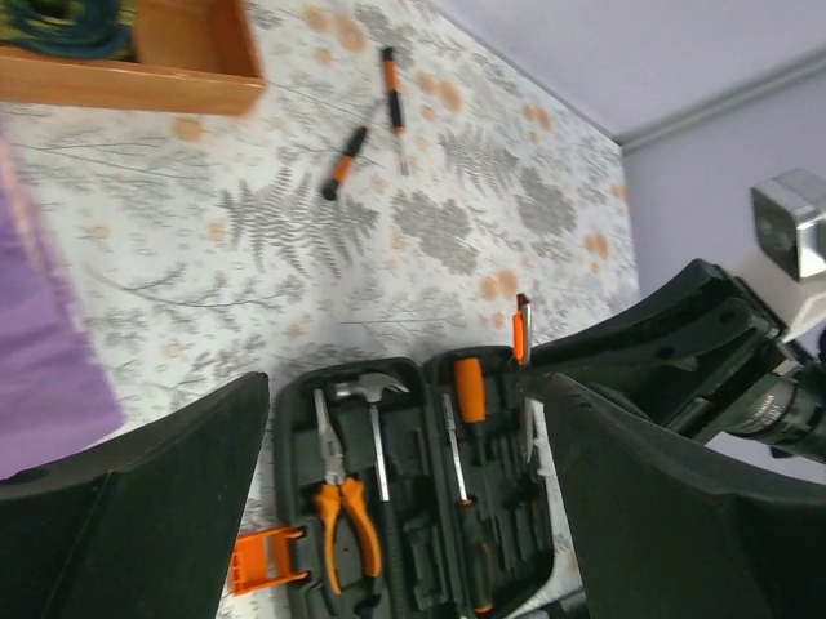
Does a rightward nudge carry the purple cloth at 58,402 away from the centre or toward the centre of the image?
toward the centre

Taking leftward in the camera view as positive, is the sideways position of the orange handle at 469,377 minus that of the gripper positive or negative?
negative

Should the gripper head right in the camera's view if it wants to get sideways closer to the orange handle?
yes

